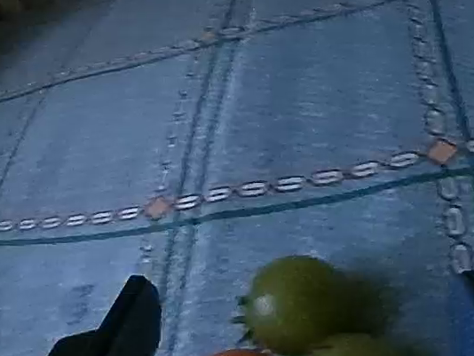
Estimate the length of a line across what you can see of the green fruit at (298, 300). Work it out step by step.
True size ≈ 3.4 cm
Edge pixels: (247, 333), (341, 274)
Apparent size = √((341 − 247)² + (333 − 274)²) = 111 px
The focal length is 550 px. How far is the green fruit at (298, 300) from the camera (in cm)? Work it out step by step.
Depth = focal length × true size ÷ apparent size = 550 × 3.4 ÷ 111 = 16.8 cm
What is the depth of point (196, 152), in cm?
25.8
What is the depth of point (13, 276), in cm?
23.5
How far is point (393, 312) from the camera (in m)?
0.172
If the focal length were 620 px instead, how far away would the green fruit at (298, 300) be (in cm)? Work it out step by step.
Depth = focal length × true size ÷ apparent size = 620 × 3.4 ÷ 111 = 19.0 cm
